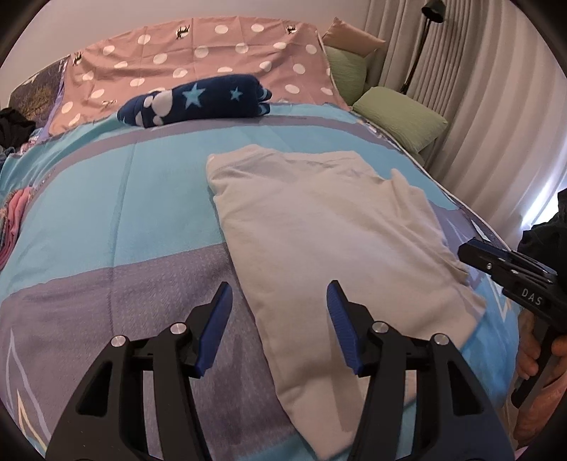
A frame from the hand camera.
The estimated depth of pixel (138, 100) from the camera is 35.8 cm.
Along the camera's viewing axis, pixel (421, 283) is 15.5 cm out.
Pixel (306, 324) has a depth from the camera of 12.5 cm.
